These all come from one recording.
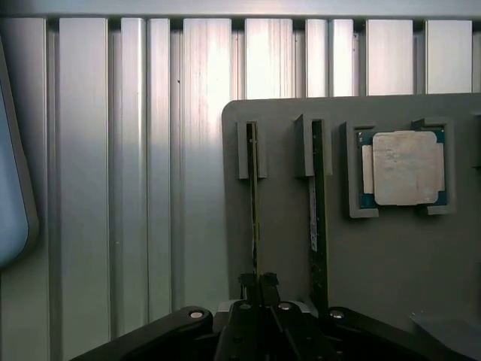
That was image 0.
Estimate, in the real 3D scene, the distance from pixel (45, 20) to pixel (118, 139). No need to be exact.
Around 90 millimetres.
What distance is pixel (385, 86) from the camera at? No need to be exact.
Around 193 millimetres.
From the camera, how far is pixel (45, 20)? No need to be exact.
Around 191 millimetres.
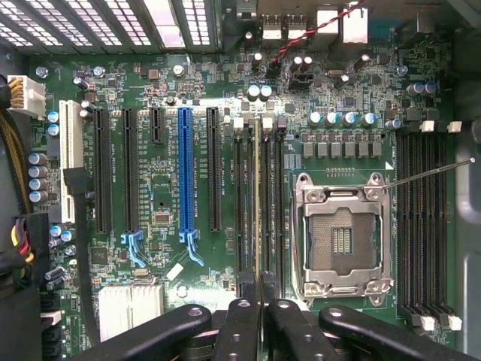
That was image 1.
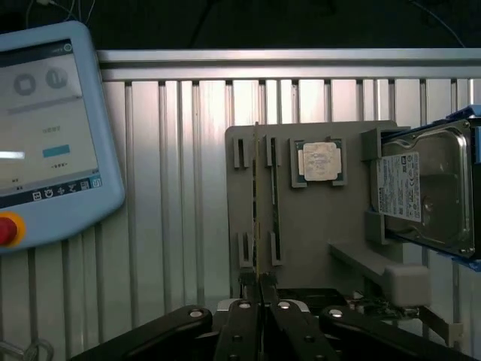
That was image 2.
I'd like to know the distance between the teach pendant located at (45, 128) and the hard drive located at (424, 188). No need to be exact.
Around 374 millimetres.
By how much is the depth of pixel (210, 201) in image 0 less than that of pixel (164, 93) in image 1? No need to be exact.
31 millimetres.
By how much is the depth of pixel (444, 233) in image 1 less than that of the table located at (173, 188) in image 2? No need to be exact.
124 millimetres.
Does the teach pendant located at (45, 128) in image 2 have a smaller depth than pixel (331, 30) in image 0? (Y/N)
N.
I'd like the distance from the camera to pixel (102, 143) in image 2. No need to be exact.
Around 313 millimetres.
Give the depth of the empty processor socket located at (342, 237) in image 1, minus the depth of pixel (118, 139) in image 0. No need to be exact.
32 millimetres.
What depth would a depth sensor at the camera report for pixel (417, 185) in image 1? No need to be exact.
Around 226 millimetres.
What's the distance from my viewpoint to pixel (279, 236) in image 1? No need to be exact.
Around 224 millimetres.
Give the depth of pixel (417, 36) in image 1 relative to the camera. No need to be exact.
Around 211 millimetres.
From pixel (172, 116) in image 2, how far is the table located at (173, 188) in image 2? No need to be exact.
Around 86 millimetres.
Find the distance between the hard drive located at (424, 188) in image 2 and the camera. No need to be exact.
Around 248 millimetres.
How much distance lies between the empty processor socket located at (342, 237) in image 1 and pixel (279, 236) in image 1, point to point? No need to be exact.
Around 48 millimetres.
